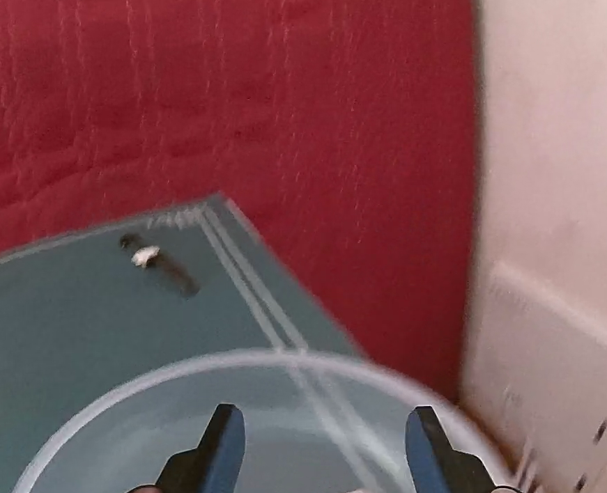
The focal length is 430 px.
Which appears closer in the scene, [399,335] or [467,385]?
[399,335]

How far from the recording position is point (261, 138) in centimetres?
62.5

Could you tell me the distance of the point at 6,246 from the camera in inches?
20.66

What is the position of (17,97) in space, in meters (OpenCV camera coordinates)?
(-0.394, -0.219, 0.475)

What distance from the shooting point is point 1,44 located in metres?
0.437

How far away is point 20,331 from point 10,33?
0.420m

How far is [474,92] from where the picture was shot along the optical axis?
738 mm

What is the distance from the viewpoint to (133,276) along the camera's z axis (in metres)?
0.408

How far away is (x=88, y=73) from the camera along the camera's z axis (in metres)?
0.504

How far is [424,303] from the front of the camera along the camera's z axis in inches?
33.67

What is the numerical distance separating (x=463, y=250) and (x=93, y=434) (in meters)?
0.803

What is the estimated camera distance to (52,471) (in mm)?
157

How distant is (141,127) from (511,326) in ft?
2.478

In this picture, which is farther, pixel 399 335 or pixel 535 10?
pixel 399 335

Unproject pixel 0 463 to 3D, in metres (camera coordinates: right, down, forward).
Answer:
(-0.191, 0.125, 0.191)

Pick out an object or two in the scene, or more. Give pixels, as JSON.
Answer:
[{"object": "clear bowl", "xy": [181, 373]}]

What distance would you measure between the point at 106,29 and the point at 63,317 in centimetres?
39.5

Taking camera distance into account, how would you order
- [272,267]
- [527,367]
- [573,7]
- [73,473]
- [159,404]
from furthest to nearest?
[527,367]
[573,7]
[272,267]
[159,404]
[73,473]
